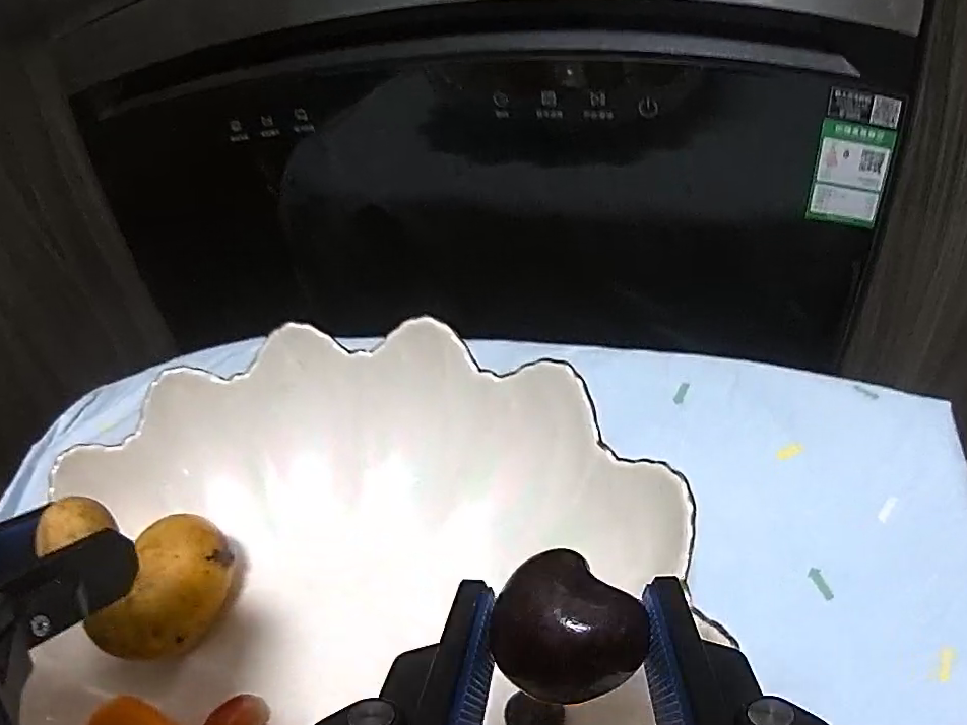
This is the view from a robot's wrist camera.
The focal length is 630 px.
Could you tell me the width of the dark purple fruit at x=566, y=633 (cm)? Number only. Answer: 2.8
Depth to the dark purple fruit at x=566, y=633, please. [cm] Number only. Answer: 10.5
